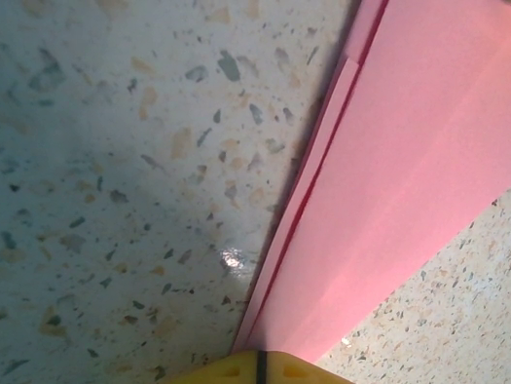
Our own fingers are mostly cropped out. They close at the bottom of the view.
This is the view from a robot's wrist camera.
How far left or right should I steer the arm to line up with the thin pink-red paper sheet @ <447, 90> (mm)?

right by 45

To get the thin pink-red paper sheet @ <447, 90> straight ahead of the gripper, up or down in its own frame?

up

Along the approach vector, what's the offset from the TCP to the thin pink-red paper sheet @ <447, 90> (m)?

0.031

